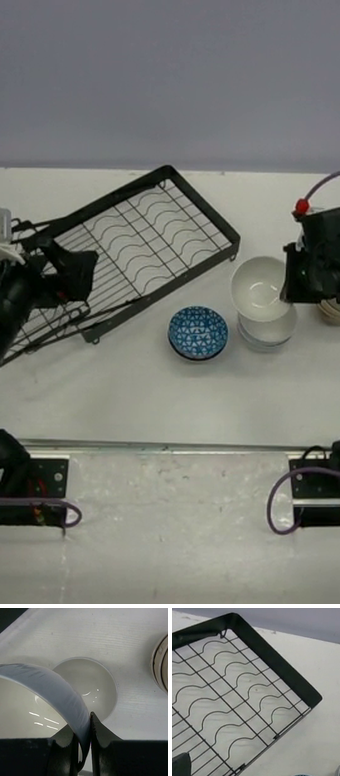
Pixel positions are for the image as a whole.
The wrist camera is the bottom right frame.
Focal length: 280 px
Estimate depth: pixel (196, 686).
(a) 0.587 m
(b) 1.045 m
(c) 1.860 m
(a)

Determine whether pixel (201, 733) or pixel (216, 643) is closer to the camera.
(a) pixel (216, 643)
(b) pixel (201, 733)
(b)

Camera-to-pixel (277, 716) range?
(a) 0.614 m
(b) 0.385 m
(c) 0.152 m
(d) 0.242 m
(a)

Depth to pixel (222, 736), please.
(a) 2.264 m
(b) 0.538 m
(c) 1.104 m
(d) 0.262 m
(b)

Quick one: depth of pixel (209, 613)?
(a) 0.746 m
(b) 1.282 m
(a)

Compute the depth of pixel (336, 768) in camera coordinates.
(a) 0.588 m
(b) 0.166 m
(c) 0.253 m
(d) 0.385 m
(a)

